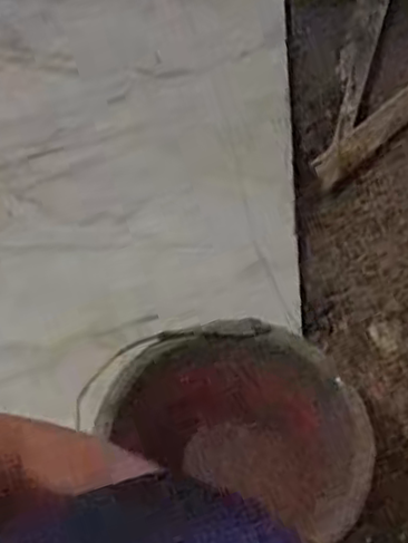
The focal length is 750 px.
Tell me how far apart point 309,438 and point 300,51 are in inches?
28.30

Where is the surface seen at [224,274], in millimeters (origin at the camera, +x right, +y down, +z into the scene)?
(27, 5, 985)

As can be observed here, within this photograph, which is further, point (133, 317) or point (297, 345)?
point (133, 317)

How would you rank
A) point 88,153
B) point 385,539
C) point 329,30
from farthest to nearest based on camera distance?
1. point 329,30
2. point 88,153
3. point 385,539

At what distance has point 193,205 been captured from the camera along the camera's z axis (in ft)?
3.25

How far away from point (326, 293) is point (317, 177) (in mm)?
169

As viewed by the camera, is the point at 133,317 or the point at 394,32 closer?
the point at 133,317

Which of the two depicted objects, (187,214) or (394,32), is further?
(394,32)

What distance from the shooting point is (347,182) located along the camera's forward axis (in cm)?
103.5

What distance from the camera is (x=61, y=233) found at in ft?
3.23

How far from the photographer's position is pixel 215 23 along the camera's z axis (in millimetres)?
1146

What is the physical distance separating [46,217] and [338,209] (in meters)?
0.39

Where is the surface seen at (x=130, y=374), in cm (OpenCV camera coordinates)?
(-7.1, 10.1, 72.7)

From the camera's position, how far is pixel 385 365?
91.8 cm

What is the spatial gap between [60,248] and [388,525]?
52.7 cm

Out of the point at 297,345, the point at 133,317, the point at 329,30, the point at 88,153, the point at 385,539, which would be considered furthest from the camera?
the point at 329,30

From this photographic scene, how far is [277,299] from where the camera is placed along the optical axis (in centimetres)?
96.6

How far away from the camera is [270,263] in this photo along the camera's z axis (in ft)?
3.19

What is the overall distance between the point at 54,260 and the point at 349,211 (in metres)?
0.40

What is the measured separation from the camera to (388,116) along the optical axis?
1.08 meters

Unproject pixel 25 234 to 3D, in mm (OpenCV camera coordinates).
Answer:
(-234, -47, 990)

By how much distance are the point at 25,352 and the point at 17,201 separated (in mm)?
222

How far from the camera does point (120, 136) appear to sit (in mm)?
1064
